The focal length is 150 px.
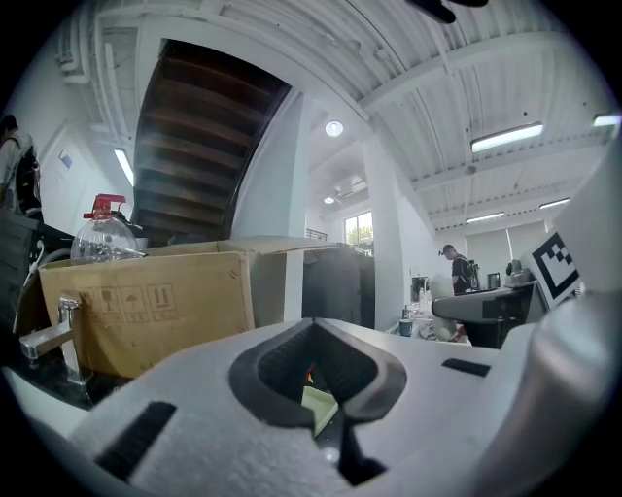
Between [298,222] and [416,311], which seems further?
[416,311]

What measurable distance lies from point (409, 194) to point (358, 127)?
1.757 meters

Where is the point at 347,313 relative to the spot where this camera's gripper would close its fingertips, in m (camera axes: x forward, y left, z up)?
(0.791, -0.229, -0.376)

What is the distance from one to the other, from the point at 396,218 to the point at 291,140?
1000 millimetres

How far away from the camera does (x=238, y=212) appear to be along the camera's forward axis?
1886 millimetres

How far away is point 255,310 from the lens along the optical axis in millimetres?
854

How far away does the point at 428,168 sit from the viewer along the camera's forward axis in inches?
77.04

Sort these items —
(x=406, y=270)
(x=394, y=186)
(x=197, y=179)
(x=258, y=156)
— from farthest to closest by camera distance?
(x=258, y=156), (x=197, y=179), (x=394, y=186), (x=406, y=270)

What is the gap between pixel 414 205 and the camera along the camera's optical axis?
8.925 ft

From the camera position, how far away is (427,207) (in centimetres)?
312.3

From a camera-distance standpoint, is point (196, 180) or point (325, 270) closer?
point (325, 270)

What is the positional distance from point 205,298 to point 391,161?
6.089ft

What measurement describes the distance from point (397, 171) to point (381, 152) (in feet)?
2.721

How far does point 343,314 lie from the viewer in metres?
0.874

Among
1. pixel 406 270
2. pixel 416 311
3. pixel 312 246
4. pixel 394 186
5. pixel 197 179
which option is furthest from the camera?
pixel 197 179

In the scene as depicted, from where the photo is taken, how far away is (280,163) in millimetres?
932

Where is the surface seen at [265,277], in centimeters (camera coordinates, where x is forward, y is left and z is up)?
(78.7, 25.3, -16.3)

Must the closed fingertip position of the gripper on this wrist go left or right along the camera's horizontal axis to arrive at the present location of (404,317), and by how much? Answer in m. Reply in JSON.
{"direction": "right", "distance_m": 0.573}

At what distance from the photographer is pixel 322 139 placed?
8.118ft

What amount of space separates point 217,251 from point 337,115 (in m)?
1.635

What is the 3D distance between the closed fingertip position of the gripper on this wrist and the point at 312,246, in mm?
278

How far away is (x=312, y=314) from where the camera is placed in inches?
32.79

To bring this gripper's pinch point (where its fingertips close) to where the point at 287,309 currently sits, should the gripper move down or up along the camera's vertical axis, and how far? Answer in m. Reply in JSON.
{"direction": "down", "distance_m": 0.212}

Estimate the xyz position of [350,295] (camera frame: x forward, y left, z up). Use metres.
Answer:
(0.964, -0.268, -0.330)

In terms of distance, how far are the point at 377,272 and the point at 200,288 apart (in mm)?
1204

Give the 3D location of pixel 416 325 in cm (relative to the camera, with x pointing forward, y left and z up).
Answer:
(80.4, -71.5, -53.2)
